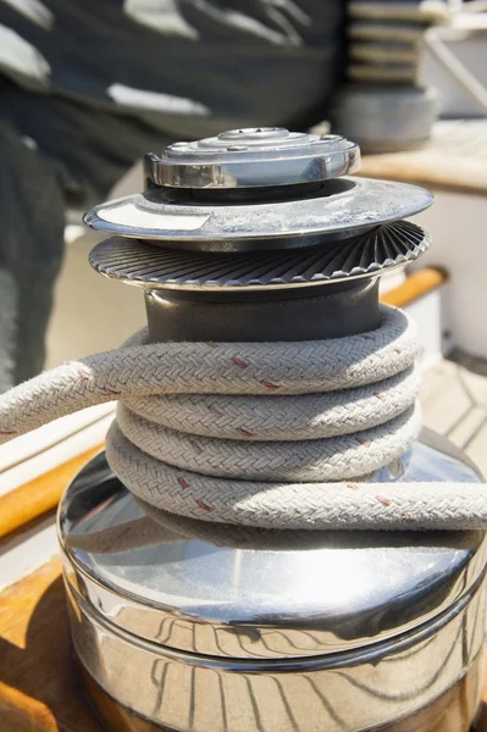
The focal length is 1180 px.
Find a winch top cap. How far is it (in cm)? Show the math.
Location: (253, 159)
Opposite edges: (145, 166), (358, 151)
Span in the image = √((358 − 145)² + (166 − 151)²) = 214 px
True span ≈ 9.3 cm
Distance = focal length × true span / span in the image = 1180 × 9.3 / 214 = 51.3 cm
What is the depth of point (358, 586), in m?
0.507
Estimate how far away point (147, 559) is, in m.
0.527
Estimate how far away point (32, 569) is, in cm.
71.2
